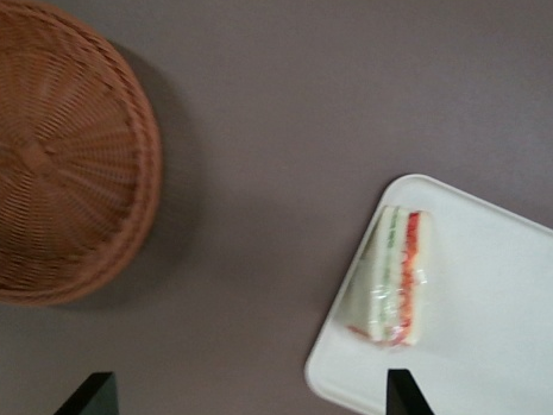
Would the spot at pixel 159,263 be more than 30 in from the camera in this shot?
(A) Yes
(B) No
B
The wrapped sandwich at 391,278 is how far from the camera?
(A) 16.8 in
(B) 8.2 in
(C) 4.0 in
A
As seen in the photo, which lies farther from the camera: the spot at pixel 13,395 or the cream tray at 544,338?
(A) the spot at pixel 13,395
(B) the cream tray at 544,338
A
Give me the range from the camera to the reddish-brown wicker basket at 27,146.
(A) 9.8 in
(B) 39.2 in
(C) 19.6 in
C
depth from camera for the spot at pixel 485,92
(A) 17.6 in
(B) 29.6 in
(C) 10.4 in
A
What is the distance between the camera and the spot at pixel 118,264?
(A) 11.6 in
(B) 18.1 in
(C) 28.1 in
B
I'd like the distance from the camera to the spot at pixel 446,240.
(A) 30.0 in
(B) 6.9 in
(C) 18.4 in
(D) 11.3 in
C
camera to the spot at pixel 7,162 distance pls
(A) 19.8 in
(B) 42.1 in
A
